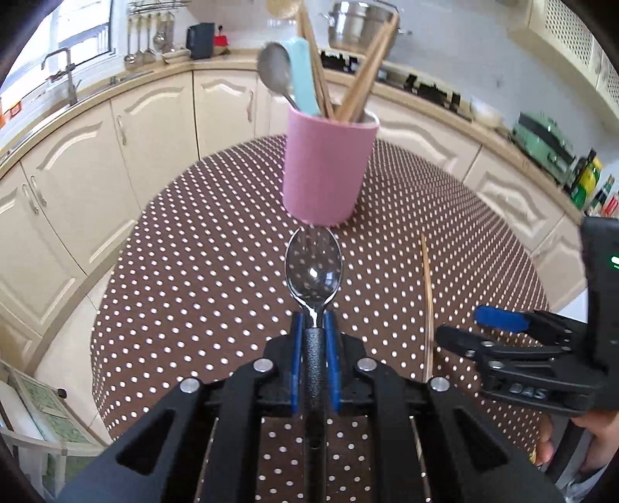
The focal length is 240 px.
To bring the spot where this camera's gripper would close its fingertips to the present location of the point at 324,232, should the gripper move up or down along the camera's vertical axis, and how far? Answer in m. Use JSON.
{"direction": "up", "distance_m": 0.053}

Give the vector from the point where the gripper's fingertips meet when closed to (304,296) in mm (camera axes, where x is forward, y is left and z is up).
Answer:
(4, 4, 14)

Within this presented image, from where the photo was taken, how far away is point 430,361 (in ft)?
0.54

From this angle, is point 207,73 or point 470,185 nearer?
point 470,185

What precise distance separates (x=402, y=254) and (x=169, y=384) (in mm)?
239

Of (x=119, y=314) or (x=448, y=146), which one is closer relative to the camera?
(x=119, y=314)

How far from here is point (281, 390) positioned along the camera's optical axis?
0.230 feet

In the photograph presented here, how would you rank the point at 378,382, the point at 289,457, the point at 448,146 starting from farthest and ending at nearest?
1. the point at 448,146
2. the point at 289,457
3. the point at 378,382

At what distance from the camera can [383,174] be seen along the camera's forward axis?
32.5cm

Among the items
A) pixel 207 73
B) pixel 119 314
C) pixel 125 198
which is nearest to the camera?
pixel 119 314

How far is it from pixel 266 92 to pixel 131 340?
35.82 inches

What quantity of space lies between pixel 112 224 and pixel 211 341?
3.588ft

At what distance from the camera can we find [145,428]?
0.04 metres

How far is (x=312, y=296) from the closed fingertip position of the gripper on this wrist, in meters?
0.01

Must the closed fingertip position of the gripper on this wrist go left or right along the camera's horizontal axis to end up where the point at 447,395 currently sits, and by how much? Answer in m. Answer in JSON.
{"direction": "right", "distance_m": 0.044}

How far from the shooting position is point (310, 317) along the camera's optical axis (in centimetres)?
12.5

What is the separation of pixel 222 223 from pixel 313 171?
10.3cm

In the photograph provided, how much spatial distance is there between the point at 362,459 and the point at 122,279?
24.1cm

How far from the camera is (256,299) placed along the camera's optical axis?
0.18m

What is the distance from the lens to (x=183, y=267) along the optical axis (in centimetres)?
18.7

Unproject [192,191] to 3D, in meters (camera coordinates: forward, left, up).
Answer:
(0.249, 0.140, 0.080)

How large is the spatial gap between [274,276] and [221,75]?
1.01 metres

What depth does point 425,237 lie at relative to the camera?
10.15 inches

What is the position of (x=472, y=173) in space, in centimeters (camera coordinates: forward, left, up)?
(59.3, -50.8, 27.3)

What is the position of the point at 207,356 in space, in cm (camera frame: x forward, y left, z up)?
(14.6, 7.2, -6.7)

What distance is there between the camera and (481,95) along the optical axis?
2.397ft

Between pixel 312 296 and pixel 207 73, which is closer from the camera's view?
pixel 312 296
